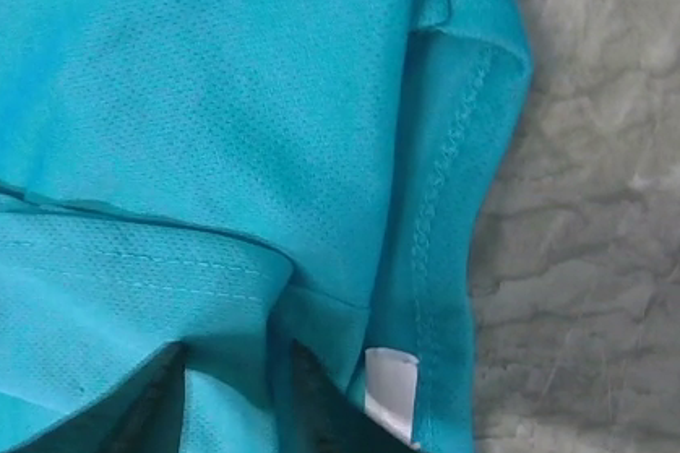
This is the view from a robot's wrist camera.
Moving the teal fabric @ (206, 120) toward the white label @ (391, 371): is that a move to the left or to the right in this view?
right

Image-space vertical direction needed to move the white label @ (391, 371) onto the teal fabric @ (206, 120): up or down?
up

